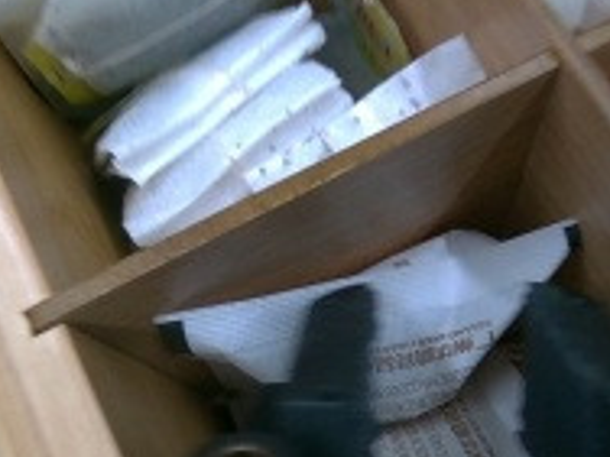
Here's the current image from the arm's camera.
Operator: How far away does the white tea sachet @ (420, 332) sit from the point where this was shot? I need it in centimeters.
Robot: about 9.3 centimetres
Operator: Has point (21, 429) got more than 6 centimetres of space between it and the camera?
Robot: yes
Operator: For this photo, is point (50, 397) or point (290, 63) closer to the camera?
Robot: point (50, 397)
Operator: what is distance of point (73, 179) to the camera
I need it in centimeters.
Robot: about 11.9 centimetres
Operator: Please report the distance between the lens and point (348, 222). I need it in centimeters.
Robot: about 9.6 centimetres
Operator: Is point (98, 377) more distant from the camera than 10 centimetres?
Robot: no
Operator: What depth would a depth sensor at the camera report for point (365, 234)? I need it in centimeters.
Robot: about 9.2 centimetres
